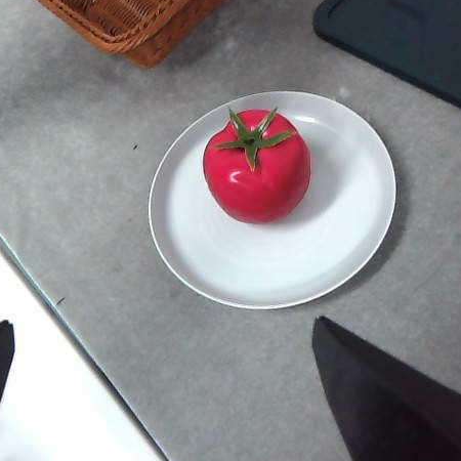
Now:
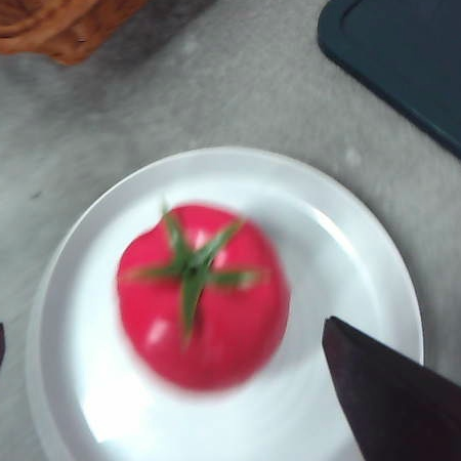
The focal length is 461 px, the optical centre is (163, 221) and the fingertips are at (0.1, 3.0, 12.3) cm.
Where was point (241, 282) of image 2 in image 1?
[280, 139]
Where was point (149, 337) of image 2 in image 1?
[230, 180]
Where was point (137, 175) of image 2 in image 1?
[206, 117]
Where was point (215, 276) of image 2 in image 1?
[265, 140]
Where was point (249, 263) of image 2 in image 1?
[283, 130]
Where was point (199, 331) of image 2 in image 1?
[260, 170]
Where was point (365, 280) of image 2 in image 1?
[359, 157]
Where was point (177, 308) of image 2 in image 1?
[245, 161]
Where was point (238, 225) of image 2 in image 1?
[274, 113]
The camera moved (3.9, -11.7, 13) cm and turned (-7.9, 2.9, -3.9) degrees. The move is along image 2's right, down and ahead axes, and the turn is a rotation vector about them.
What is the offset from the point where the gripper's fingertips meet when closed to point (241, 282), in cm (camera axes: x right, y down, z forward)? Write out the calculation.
Match in image 1: (280, 139)
Lens distortion: small
Without the rotation = (280, 139) rotated by (7.9, -2.9, 3.9) degrees = (267, 80)
Parallax in y = 80 - 282 = -202 px
Pixels from centre = 80 - 221 = -141 px
Depth = (focal length * move down - pixels from centre * move ahead) / parallax = (461 * (-11.7) - (-141) * 13) / (-202) = (-5393.7 - (-1833)) / (-202) = -3560.7 / (-202) = 17.6 cm
Right of the camera = (x - centre x) * depth / focal length = (241 - 163) * 17.6 / 461 = 3.0 cm
Down from the camera = (y - centre y) * depth / focal length = (282 - 221) * 17.6 / 461 = 2.3 cm
From the fingertips = (right, down, depth) - fingertips = (3.0, 2.3, 17.6) - (0.1, 3.0, 12.3) = (2.9, -0.7, 5.3) cm
Would the fingertips close on that exact spot? no
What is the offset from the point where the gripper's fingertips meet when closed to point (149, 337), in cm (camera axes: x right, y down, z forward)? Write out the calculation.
Match in image 1: (230, 180)
Lens distortion: small
Without the rotation = (230, 180) rotated by (7.9, -2.9, 3.9) degrees = (212, 119)
Parallax in y = 119 - 337 = -218 px
Pixels from centre = 119 - 221 = -102 px
Depth = (focal length * move down - pixels from centre * move ahead) / parallax = (461 * (-11.7) - (-102) * 13) / (-218) = (-5393.7 - (-1326)) / (-218) = -4067.7 / (-218) = 18.7 cm
Right of the camera = (x - centre x) * depth / focal length = (149 - 163) * 18.7 / 461 = -0.6 cm
Down from the camera = (y - centre y) * depth / focal length = (337 - 221) * 18.7 / 461 = 4.7 cm
From the fingertips = (right, down, depth) - fingertips = (-0.6, 4.7, 18.7) - (0.1, 3.0, 12.3) = (-0.7, 1.7, 6.4) cm
Would the fingertips close on that exact spot? no
